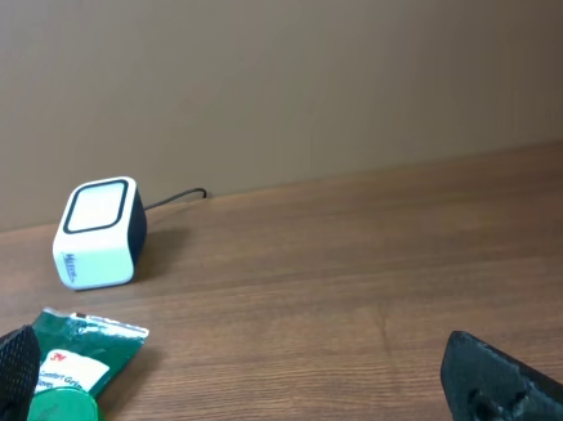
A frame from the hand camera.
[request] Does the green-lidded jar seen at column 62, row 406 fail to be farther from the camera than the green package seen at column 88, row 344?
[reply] Yes.
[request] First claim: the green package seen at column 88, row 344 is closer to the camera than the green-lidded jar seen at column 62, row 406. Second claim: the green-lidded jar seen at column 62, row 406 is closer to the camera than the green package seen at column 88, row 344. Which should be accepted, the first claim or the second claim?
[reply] The second claim.
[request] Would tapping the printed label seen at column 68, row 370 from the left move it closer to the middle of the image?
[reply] Yes.
